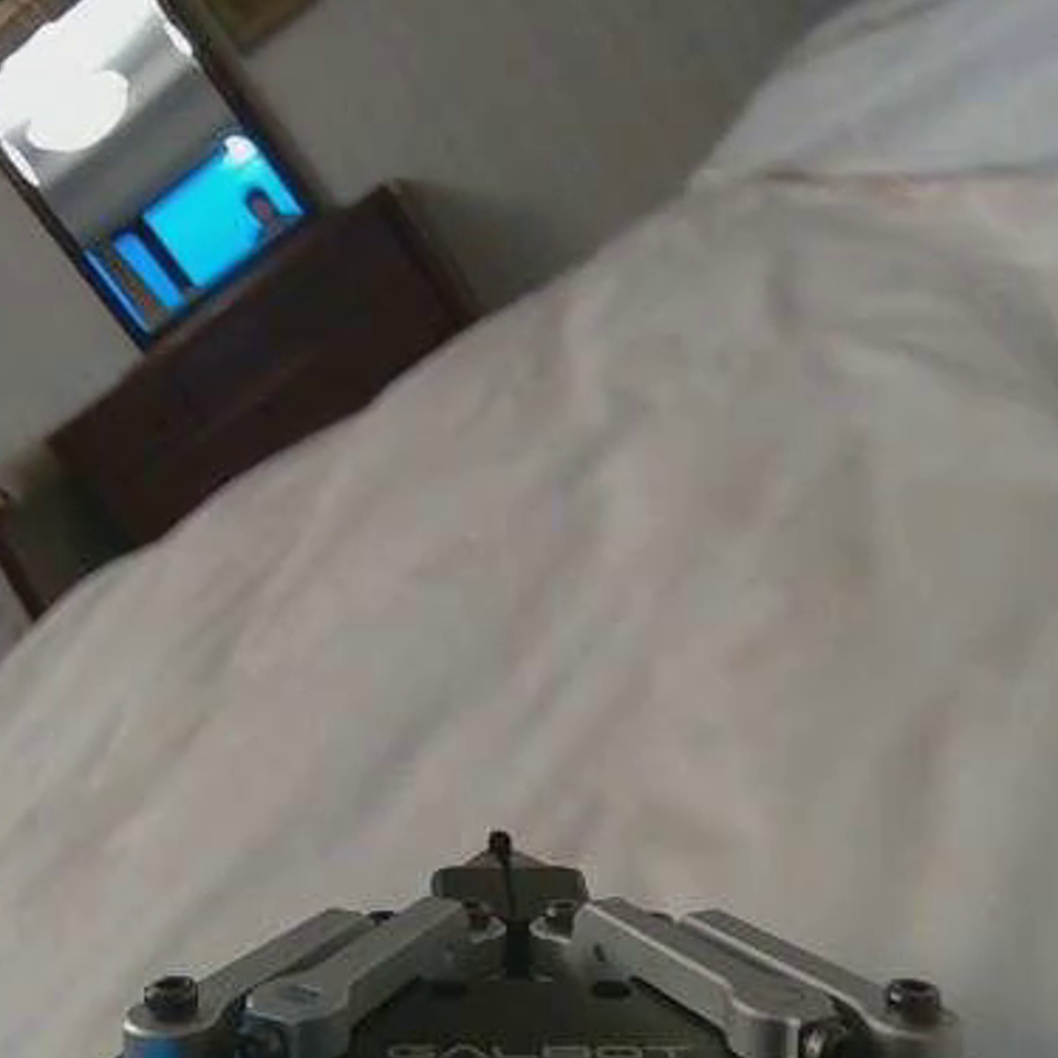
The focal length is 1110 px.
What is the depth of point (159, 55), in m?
3.06
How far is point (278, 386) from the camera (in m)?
2.94
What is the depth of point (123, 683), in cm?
84.8
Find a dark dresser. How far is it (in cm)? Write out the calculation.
Location: (357, 295)
Opposite edges: (94, 501), (431, 238)
Size in pixels = sqrt((431 - 94)^2 + (501 - 238)^2) = 427 px
Physical size ≈ 116.7 cm
Distance = focal length * physical size / size in pixels = 1110 * 116.7 / 427 = 303.4 cm
